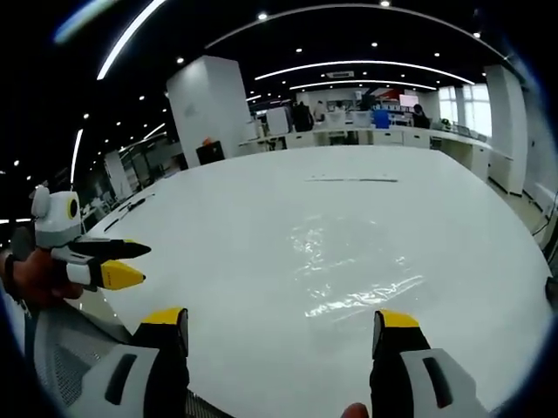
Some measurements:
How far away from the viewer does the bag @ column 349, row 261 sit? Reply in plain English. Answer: The estimated depth of the bag @ column 349, row 261 from the camera is 0.25 m.
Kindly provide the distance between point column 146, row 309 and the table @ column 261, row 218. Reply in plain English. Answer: From point column 146, row 309 to the table @ column 261, row 218 it is 0.31 m.
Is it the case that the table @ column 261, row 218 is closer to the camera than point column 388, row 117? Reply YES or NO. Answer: YES
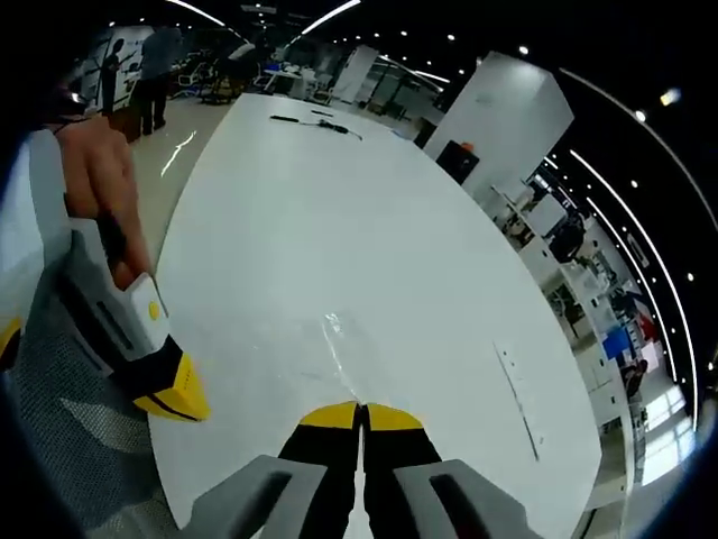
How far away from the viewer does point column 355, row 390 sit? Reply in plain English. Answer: The estimated depth of point column 355, row 390 from the camera is 0.27 m.
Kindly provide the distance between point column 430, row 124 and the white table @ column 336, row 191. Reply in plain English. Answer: From point column 430, row 124 to the white table @ column 336, row 191 it is 2.92 m.
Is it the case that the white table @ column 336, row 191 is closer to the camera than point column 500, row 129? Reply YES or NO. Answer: YES
